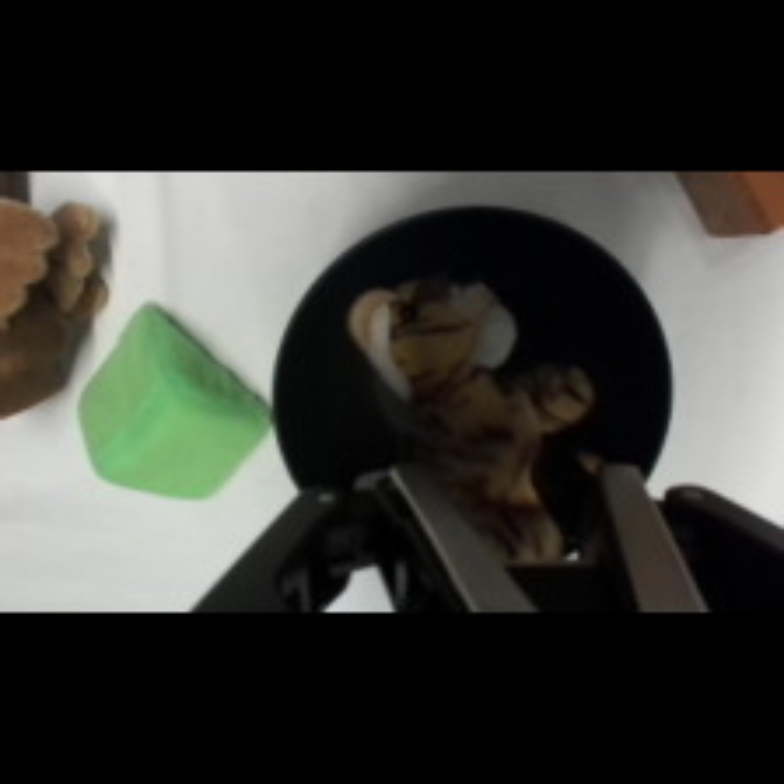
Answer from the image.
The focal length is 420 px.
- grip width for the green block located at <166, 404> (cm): 9.7
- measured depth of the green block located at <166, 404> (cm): 21.4
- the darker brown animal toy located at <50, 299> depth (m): 0.224
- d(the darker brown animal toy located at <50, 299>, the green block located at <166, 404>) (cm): 8.7
